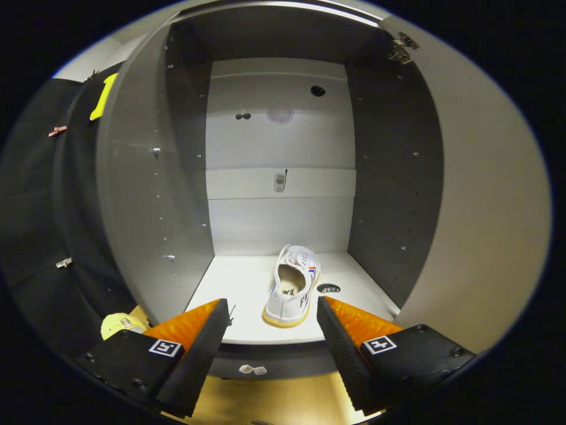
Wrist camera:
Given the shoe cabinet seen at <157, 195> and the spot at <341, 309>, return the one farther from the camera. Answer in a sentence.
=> Looking at the shoe cabinet seen at <157, 195> and the spot at <341, 309>, the one further back is the shoe cabinet seen at <157, 195>.
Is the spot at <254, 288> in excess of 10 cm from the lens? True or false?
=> true
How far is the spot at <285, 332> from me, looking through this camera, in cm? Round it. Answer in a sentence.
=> The spot at <285, 332> sits 22 cm from the camera.
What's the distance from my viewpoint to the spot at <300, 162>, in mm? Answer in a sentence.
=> From where the picture was taken, the spot at <300, 162> is about 427 mm away.
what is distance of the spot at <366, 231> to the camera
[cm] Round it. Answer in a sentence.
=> Seen from the camera, the spot at <366, 231> lies at a depth of 39 cm.
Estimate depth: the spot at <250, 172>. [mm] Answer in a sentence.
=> From where the picture was taken, the spot at <250, 172> is about 423 mm away.
